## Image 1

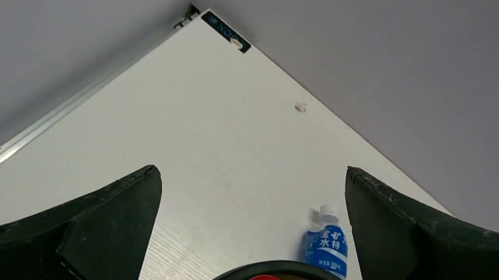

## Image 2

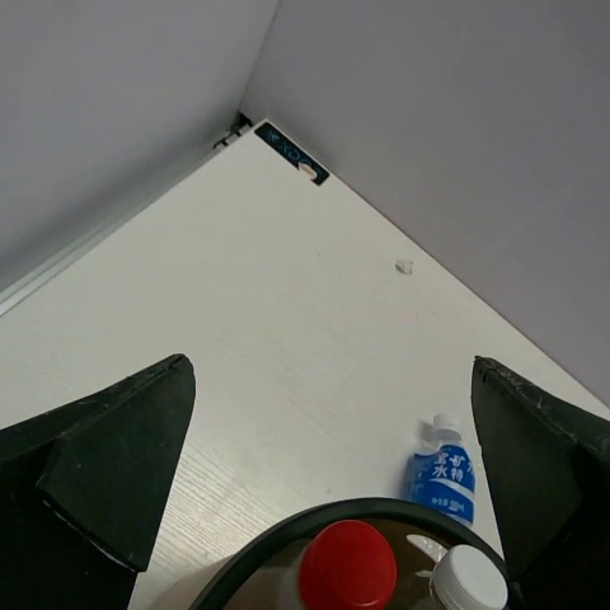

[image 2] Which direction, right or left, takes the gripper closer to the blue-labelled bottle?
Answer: right
